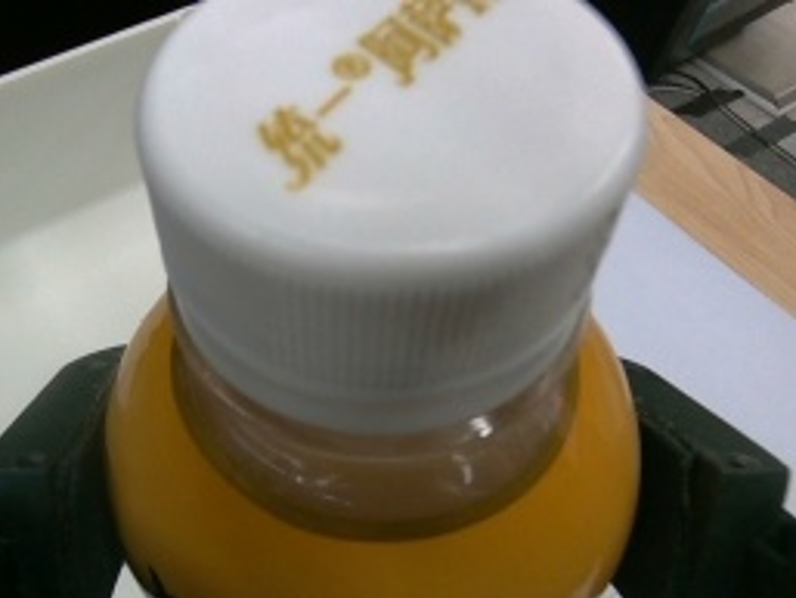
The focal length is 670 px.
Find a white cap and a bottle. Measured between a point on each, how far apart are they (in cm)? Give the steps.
White cap: at (391, 144), depth ≈ 4.9 cm
Bottle: at (373, 466), depth ≈ 6.4 cm
Difference in the image plane ≈ 2.5 cm
Depth difference = 6.4 - 4.9 = 1.5 cm
Total distance = √(difference in the image plane² + depth difference²) = √(2.5² + 1.5²) = 2.9 cm
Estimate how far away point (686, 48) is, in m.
1.373
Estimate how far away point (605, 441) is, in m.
0.077
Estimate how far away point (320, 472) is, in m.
0.065
